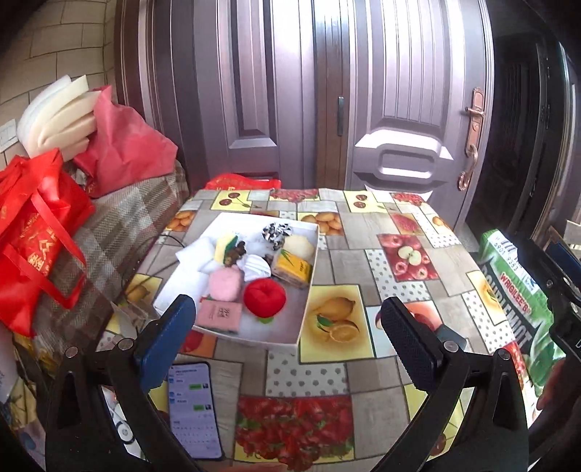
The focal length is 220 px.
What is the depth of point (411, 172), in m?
0.899
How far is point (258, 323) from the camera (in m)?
0.355
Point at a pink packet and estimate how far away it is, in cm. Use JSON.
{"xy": [220, 315], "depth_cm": 33.4}
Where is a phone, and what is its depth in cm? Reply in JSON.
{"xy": [194, 406], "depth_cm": 22.9}
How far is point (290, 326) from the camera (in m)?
0.350
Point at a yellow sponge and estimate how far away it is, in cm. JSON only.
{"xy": [292, 268], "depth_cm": 39.7}
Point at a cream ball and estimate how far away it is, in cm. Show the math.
Location: (298, 247)
Edges: (285, 237), (314, 254)
Span in the image = √((314 − 285)² + (254 − 237)²) = 34 px
True span ≈ 7.1 cm
Distance from the camera = focal length × true span ÷ span in the image = 220 × 7.1 ÷ 34 = 45.9 cm
